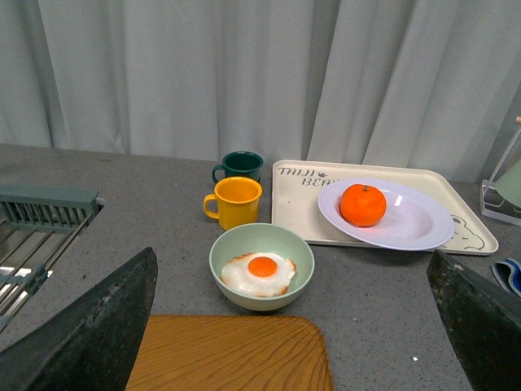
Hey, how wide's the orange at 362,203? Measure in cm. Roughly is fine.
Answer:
7cm
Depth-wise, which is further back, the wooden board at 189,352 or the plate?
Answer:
the plate
